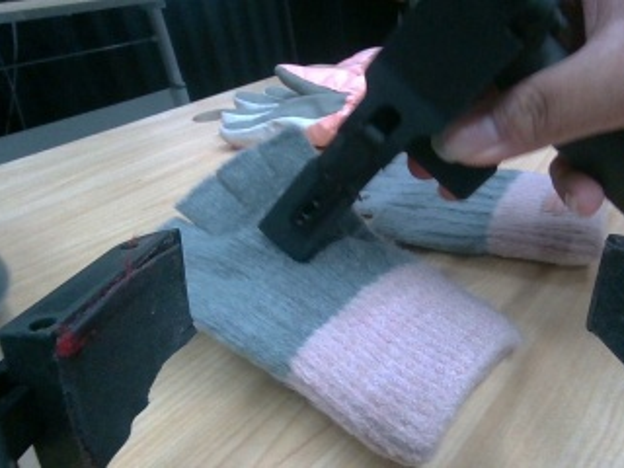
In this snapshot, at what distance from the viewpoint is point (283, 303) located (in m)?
0.16

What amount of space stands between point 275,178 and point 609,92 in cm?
13.5

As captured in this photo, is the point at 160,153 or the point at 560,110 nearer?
the point at 560,110

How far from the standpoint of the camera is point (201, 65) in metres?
2.40

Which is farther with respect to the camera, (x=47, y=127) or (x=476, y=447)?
(x=47, y=127)

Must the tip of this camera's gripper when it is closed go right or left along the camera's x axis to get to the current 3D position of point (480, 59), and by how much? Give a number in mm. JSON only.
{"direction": "right", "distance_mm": 26}

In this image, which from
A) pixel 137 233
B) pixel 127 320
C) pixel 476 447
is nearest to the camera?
pixel 127 320

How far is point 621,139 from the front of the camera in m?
0.13

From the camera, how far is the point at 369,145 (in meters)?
0.12

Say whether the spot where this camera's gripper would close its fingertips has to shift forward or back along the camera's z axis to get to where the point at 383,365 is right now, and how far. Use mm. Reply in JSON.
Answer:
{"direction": "forward", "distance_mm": 26}

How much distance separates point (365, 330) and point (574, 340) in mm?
90

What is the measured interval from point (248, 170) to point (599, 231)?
0.18 m

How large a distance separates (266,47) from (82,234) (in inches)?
96.66

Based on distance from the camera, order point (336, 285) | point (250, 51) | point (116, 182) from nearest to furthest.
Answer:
point (336, 285) → point (116, 182) → point (250, 51)

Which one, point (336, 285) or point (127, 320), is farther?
point (336, 285)

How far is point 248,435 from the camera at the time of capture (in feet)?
0.51

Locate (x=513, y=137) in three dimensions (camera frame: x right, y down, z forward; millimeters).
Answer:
(61, -29, 123)

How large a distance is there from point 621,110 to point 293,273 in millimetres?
121

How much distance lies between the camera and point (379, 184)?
0.931ft

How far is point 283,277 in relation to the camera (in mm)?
168

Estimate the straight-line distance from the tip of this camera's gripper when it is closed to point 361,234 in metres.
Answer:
0.07

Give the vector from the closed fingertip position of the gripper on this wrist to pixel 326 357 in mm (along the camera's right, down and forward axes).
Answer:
(-15, 34, 30)

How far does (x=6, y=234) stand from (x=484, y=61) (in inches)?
13.61

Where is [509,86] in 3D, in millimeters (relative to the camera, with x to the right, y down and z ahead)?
(62, -46, 128)

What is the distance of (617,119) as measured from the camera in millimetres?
112

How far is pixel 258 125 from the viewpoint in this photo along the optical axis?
0.38m

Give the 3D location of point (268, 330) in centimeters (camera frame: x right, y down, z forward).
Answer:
(-1.5, 3.4, 15.2)
